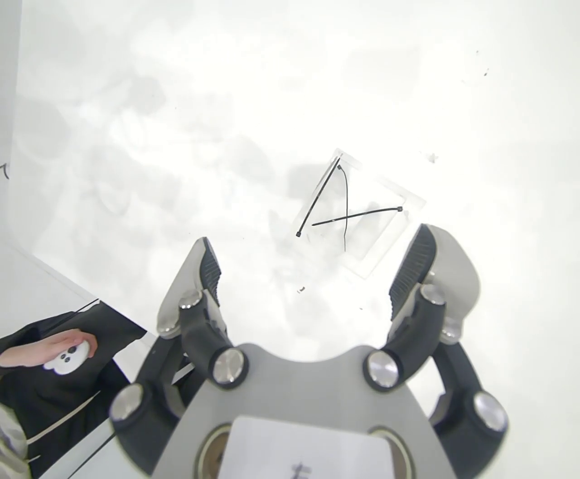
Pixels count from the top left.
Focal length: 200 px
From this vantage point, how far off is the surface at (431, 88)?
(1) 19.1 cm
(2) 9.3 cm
1
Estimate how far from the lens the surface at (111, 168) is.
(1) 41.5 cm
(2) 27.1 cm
2
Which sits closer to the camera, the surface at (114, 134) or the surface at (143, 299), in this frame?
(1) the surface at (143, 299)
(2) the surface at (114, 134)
2
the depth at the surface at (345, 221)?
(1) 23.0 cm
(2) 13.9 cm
1
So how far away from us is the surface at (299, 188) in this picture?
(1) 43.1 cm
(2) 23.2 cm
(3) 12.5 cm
2
